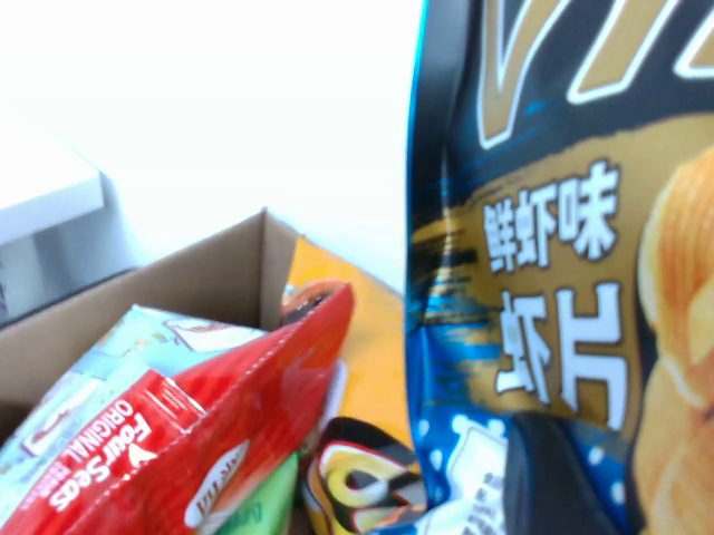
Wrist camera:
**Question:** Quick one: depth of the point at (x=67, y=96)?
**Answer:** 22.6 inches

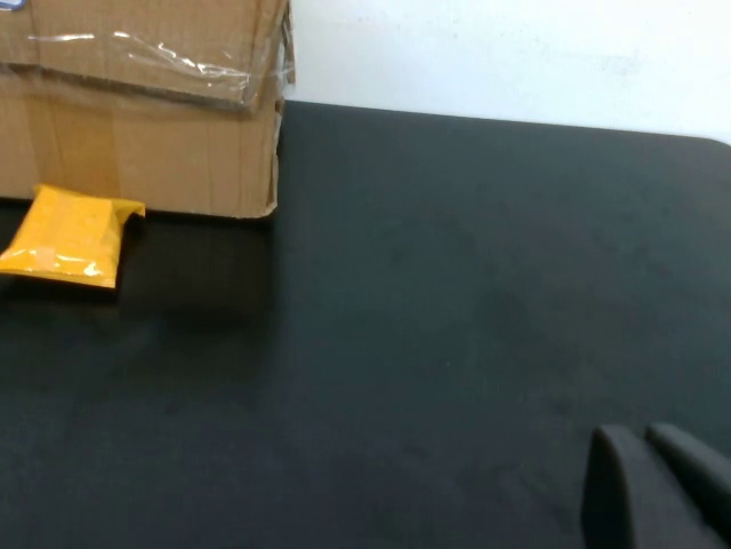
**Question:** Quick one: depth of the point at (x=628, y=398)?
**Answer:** 16.0 inches

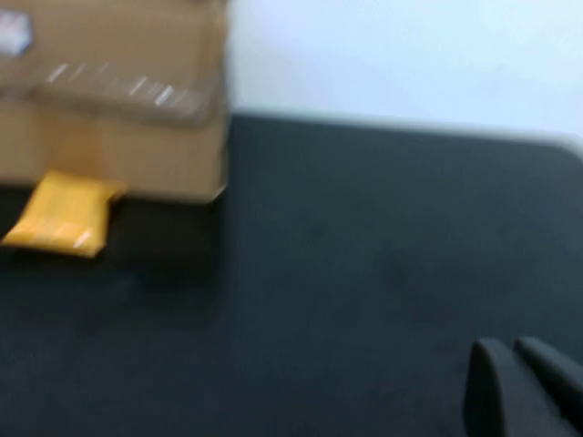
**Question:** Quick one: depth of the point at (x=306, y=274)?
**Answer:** 17.5 inches

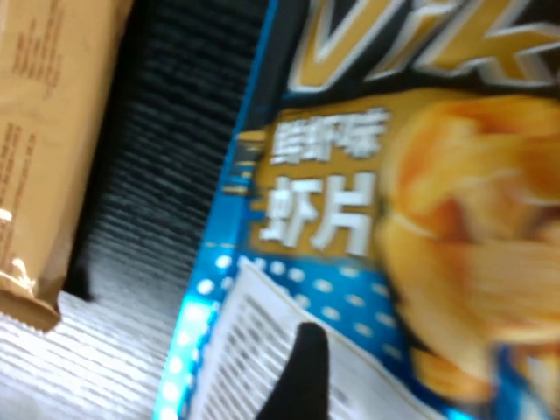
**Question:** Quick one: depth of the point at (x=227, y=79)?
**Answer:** 6.3 inches

